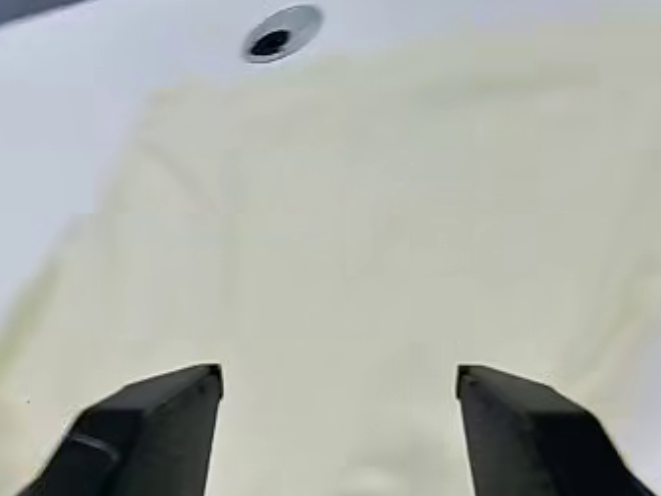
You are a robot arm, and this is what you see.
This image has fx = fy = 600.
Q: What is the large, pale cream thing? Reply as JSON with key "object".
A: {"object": "cloth"}
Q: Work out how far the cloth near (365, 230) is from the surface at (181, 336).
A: 9.5 cm
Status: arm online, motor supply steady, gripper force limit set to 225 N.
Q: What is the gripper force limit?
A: The gripper force limit is 225 N.
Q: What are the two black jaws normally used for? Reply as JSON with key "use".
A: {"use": "gripping and picking up objects"}
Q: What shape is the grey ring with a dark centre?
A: It looks oval in the photo.
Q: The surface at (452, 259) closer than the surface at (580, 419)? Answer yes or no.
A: no
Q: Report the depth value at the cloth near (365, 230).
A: 27.2 cm
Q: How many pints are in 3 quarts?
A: 6 pints
